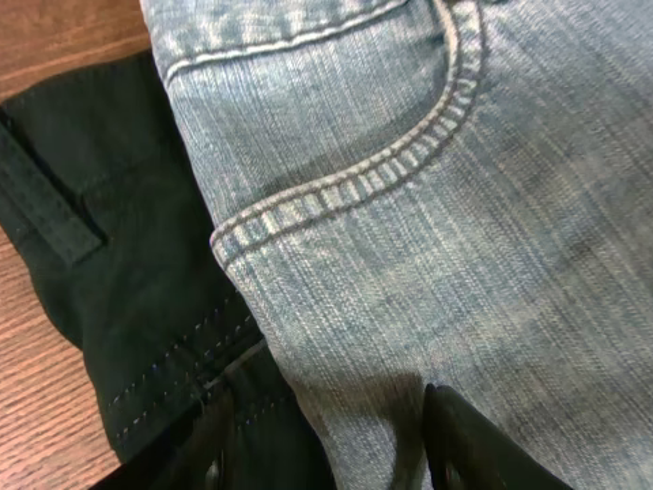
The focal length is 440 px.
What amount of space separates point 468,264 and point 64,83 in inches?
5.09

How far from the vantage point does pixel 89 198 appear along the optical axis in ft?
0.409

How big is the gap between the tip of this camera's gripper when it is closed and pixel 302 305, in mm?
36

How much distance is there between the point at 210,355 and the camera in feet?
0.398

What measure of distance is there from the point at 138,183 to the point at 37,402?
2.72 inches

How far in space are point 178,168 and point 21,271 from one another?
0.187ft

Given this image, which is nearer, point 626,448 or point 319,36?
point 626,448

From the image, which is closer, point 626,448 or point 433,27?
point 626,448

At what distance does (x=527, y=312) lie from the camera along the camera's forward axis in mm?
127

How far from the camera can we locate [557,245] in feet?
0.428

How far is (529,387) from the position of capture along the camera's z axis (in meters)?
0.123

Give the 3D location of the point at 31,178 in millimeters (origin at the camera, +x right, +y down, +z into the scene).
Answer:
(-80, -18, 122)

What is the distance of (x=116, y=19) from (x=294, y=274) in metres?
0.113

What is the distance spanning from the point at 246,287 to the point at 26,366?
0.069 metres

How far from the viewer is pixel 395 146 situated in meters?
0.135

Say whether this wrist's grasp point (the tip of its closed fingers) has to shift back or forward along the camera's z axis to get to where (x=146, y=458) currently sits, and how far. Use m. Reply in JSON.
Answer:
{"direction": "back", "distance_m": 0.033}

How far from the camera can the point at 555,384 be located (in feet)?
0.403

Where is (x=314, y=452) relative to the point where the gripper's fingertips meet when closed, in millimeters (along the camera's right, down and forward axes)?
(-6, 24, 29)

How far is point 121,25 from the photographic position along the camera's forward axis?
15.6cm

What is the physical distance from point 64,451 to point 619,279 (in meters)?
0.169

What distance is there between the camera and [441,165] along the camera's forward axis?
0.443ft

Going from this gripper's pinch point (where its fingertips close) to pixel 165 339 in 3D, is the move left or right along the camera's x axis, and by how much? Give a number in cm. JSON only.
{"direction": "left", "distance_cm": 4.6}

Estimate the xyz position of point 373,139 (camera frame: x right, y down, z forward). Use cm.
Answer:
(1.5, -3.3, 13.6)

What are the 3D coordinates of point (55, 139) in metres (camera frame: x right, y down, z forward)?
(-0.075, -0.029, 0.124)
